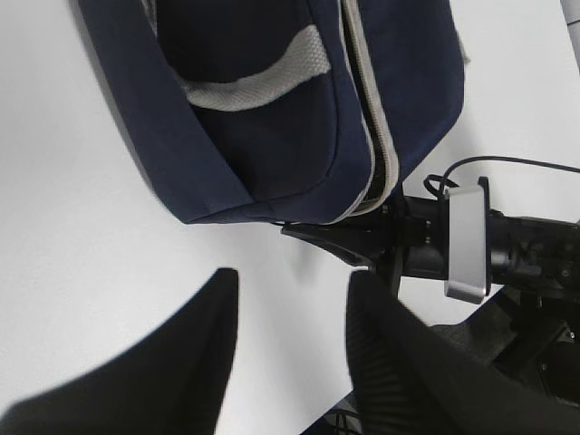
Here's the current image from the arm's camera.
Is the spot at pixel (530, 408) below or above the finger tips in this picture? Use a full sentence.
The spot at pixel (530, 408) appears below the finger tips in the picture.

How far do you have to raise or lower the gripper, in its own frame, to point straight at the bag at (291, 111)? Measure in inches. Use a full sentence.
The up/down move of the end effector in its own frame that lines it up with the bag at (291, 111) is 1.6 inches up.

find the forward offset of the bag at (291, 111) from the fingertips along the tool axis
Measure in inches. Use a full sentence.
The axial distance from the jaws to the bag at (291, 111) is 3.7 inches.

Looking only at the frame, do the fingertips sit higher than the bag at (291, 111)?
No.

